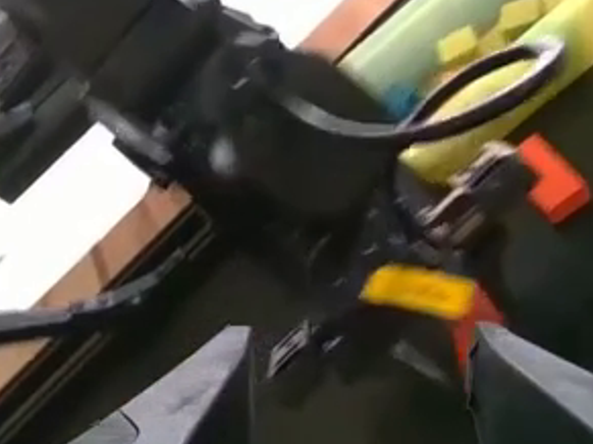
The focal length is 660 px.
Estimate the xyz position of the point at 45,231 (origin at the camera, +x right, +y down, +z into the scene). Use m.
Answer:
(-0.315, 0.012, 0.835)

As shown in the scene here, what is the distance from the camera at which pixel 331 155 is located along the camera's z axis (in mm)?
273

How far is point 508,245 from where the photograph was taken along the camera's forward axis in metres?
0.430

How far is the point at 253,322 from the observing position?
1.737ft

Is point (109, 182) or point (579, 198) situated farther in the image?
point (109, 182)

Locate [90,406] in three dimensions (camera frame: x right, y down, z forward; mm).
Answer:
(-186, 167, 596)

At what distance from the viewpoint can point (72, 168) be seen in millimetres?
898

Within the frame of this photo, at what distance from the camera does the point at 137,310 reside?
0.598 meters

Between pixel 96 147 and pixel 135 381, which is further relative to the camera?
pixel 96 147

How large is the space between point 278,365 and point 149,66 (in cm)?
18.2

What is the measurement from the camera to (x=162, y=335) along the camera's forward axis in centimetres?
59.1

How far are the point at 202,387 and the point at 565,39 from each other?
436 mm

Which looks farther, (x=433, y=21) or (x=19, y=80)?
(x=19, y=80)

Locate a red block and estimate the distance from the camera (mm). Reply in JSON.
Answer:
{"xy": [555, 180], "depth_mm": 416}

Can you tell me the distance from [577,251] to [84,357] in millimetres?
439

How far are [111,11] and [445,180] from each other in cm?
26.6

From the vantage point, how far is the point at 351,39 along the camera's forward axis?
2.162 feet

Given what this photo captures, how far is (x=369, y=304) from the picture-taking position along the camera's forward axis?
301 millimetres
